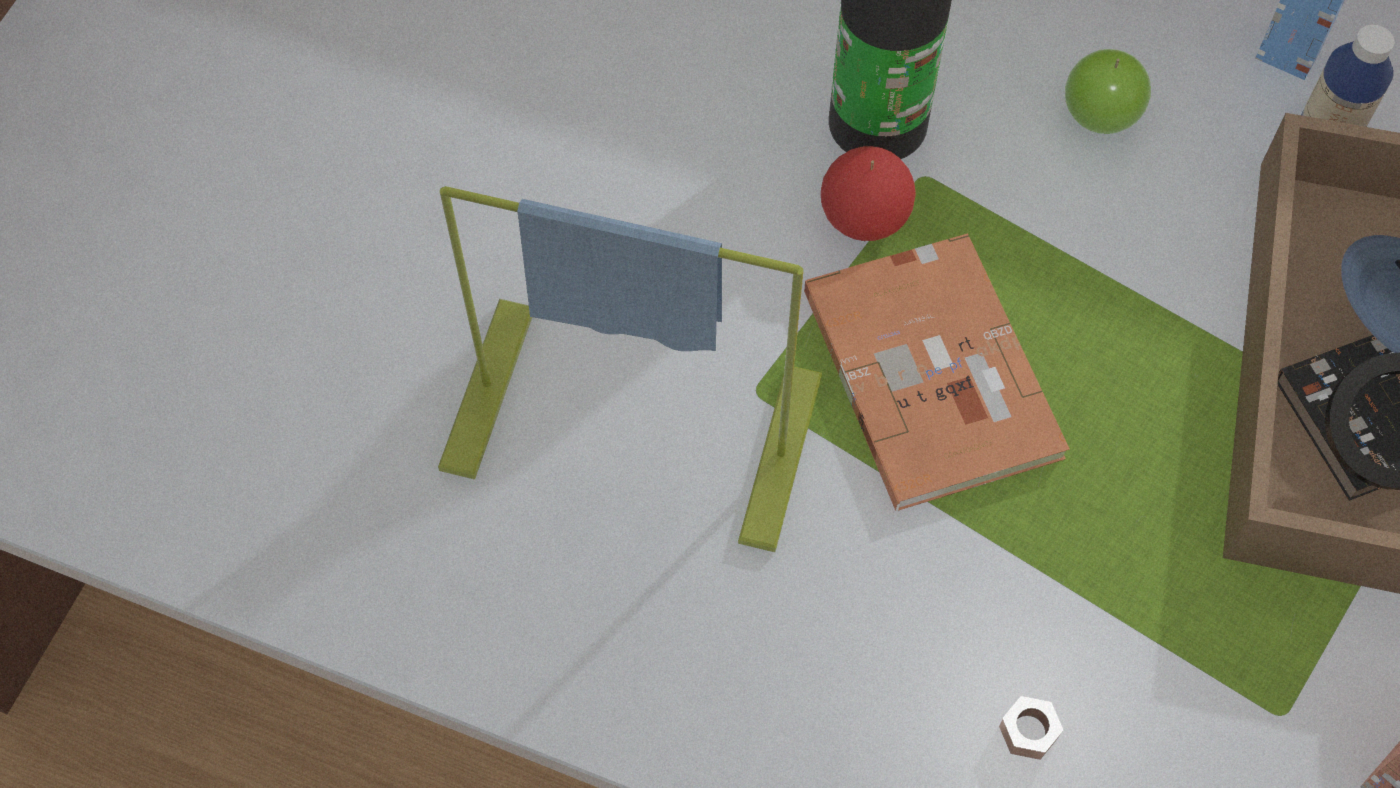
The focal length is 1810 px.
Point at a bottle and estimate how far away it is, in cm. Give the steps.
Position in the image: (1354, 79)
Opposite edges: (1334, 120), (1381, 26)
Apparent span = √((1381 − 1334)² + (120 − 26)²) = 105 px
Real span ≈ 8.7 cm
Distance = focal length × real span / apparent span = 1810 × 8.7 / 105 = 150.0 cm
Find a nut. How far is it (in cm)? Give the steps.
Position in the image: (1040, 714)
Opposite edges: (1010, 753), (1050, 703)
Apparent span = √((1050 − 1010)² + (753 − 703)²) = 64 px
Real span ≈ 4.8 cm
Distance = focal length × real span / apparent span = 1810 × 4.8 / 64 = 135.8 cm
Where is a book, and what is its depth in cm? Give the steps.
Position in the image: (934, 372)
Opposite edges: (851, 404), (1015, 336)
Apparent span = √((1015 − 851)² + (404 − 336)²) = 178 px
Real span ≈ 15.0 cm
Distance = focal length × real span / apparent span = 1810 × 15.0 / 178 = 152.5 cm
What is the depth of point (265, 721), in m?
2.108
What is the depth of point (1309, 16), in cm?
156.2
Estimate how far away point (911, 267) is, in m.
1.512
